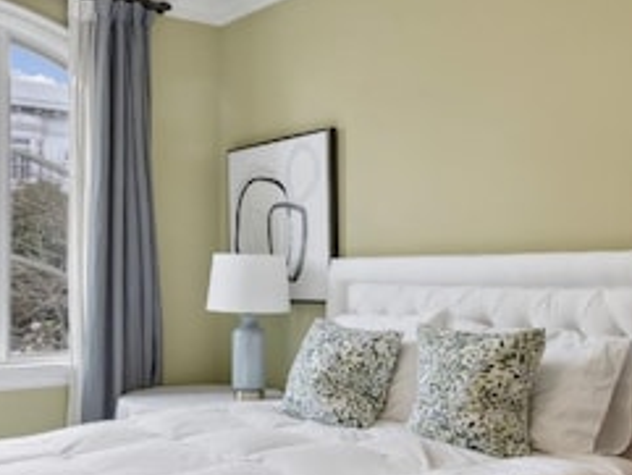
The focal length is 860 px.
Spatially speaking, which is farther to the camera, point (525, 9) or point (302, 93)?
point (302, 93)

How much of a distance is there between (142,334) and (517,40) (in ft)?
7.14

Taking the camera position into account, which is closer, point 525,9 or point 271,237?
point 525,9

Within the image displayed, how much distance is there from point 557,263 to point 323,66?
1613mm

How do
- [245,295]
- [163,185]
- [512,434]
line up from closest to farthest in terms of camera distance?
1. [512,434]
2. [245,295]
3. [163,185]

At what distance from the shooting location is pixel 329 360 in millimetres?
3071

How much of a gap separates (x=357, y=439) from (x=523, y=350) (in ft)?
1.88

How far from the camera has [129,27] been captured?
4.27 meters

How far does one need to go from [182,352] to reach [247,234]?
2.32 feet

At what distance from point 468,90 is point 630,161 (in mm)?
757

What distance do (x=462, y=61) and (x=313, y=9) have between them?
38.6 inches

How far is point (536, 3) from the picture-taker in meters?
3.24

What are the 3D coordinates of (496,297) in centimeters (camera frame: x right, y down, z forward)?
(64, 22, 312)

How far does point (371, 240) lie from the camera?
3823 mm

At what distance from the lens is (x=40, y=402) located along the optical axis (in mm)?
3961

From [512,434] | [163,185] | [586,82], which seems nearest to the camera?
[512,434]

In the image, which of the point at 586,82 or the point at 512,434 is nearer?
the point at 512,434

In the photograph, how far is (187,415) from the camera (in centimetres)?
303

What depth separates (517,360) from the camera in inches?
103

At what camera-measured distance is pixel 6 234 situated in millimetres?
3981

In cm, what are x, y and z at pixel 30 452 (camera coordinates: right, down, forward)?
(-84, 63, 244)

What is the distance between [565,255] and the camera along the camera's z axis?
9.76 ft

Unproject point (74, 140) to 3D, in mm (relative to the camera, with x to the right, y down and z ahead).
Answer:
(-1173, -464, 4125)
